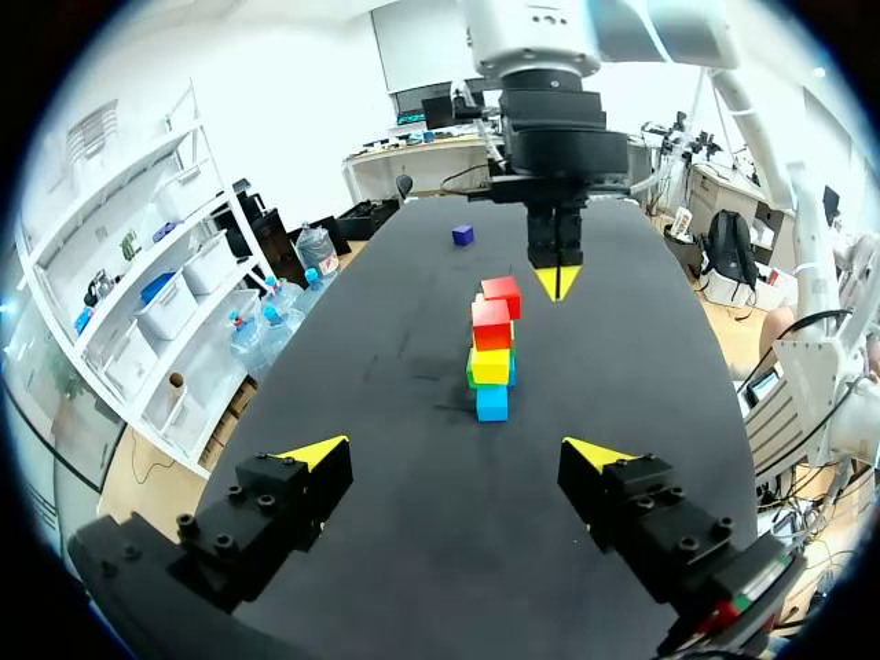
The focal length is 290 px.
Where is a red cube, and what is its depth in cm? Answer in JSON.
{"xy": [490, 315], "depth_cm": 23.2}
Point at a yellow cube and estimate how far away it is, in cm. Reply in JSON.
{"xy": [490, 365], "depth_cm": 24.0}
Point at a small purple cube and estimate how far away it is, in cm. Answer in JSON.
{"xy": [462, 234], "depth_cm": 54.1}
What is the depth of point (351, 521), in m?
0.23
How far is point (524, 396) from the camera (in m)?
0.31
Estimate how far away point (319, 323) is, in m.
0.45
